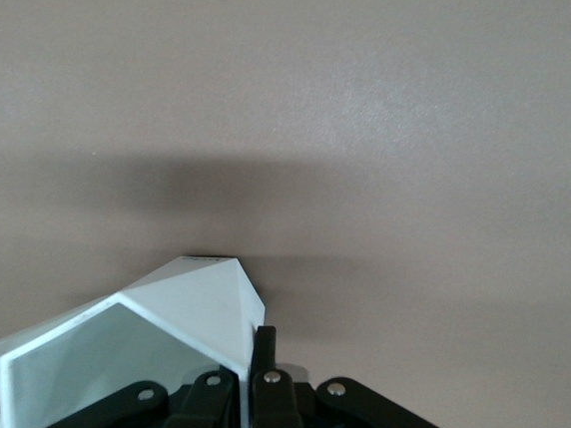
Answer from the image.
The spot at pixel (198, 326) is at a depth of 14.1 centimeters.
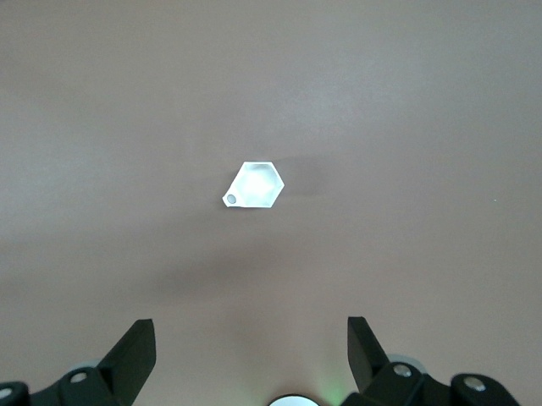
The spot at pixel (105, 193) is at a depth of 67.1 centimeters.
